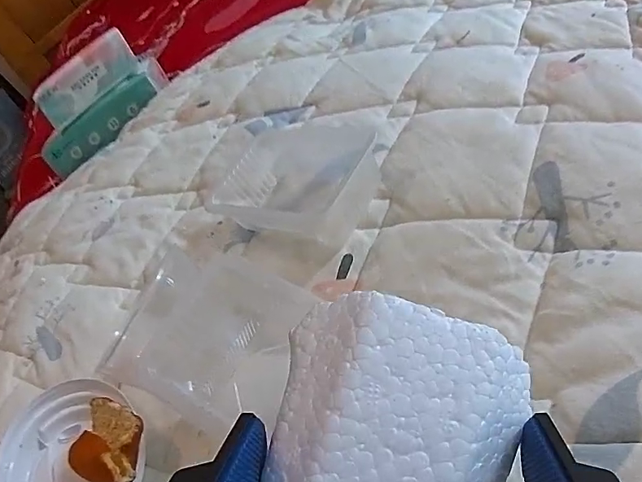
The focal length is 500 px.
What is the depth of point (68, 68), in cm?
40.6
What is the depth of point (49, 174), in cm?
50.5
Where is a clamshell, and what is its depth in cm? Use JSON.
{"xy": [246, 281], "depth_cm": 24.2}
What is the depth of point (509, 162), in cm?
22.0
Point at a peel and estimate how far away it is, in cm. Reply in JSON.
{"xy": [105, 453], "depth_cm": 17.7}
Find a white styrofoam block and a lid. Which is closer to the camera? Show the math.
White styrofoam block: pixel (391, 433), depth ≈ 10.7 cm
Lid: pixel (42, 474), depth ≈ 20.6 cm
Compare the depths: 10.7 < 20.6
Answer: white styrofoam block
